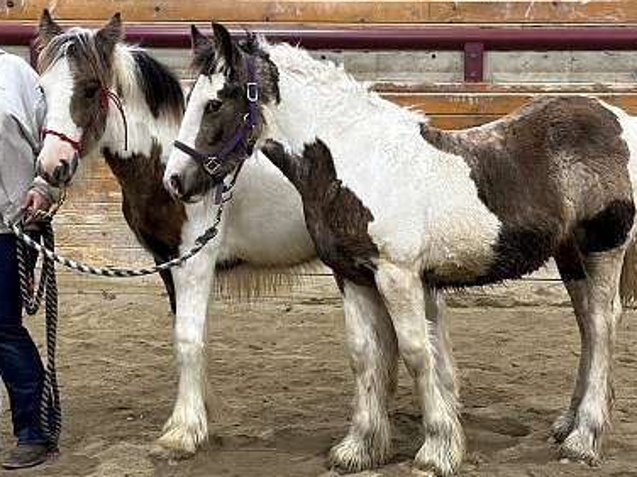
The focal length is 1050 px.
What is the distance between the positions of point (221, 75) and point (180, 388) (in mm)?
1364

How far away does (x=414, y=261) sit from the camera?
3857mm

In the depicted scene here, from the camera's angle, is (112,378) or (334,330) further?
(334,330)

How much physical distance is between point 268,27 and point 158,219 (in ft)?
11.8

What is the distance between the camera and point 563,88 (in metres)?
7.32

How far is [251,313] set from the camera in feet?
23.7

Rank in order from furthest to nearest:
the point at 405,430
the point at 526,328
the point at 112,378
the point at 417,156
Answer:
the point at 526,328 → the point at 112,378 → the point at 405,430 → the point at 417,156

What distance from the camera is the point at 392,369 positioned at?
14.2ft

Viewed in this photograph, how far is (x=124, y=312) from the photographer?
721 centimetres

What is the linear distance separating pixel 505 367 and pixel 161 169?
2.41 metres

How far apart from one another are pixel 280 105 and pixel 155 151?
74cm

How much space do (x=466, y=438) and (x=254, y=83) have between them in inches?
70.7

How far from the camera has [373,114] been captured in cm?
400

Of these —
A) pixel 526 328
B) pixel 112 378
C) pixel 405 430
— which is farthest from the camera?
pixel 526 328

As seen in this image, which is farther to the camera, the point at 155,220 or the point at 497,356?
the point at 497,356

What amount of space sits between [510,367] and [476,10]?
294cm

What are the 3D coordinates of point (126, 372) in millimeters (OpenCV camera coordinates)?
(-1065, 747, 5805)

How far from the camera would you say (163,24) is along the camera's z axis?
7.76 m

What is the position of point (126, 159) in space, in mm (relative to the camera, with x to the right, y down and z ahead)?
(-804, -329, 4403)

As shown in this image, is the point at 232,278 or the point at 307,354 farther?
the point at 307,354

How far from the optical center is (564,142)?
13.4 ft

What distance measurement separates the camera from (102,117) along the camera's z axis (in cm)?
425

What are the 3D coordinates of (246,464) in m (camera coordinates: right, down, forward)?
(-0.29, 0.91, 4.20)
